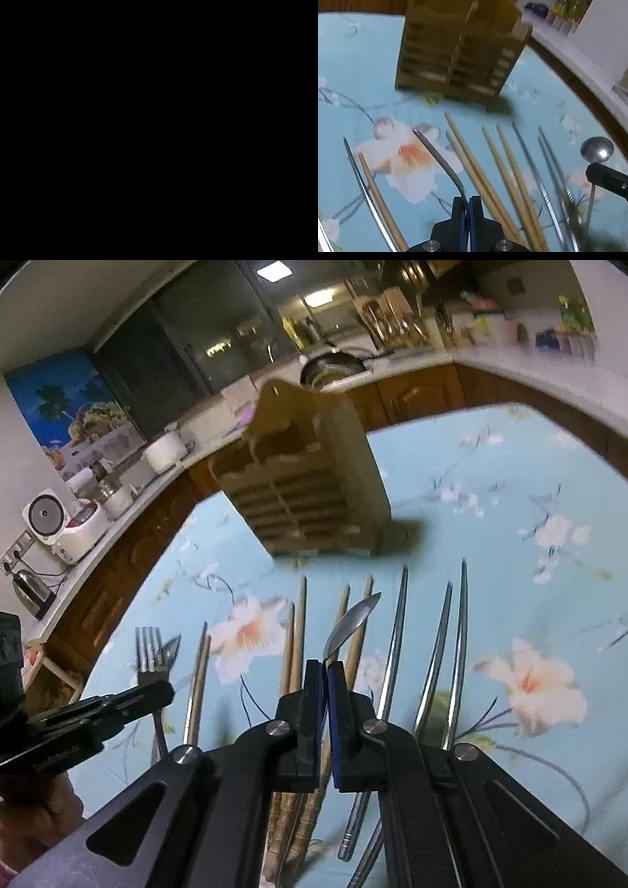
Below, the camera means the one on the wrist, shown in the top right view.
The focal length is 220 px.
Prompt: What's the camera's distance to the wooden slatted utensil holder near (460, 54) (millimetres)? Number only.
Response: 259

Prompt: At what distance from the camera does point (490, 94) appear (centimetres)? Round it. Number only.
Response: 30

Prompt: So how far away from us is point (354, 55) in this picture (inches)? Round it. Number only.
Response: 12

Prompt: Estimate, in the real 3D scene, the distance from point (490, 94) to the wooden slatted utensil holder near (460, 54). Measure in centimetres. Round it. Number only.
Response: 8

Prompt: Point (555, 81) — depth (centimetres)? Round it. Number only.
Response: 53

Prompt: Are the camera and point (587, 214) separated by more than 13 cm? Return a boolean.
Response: True

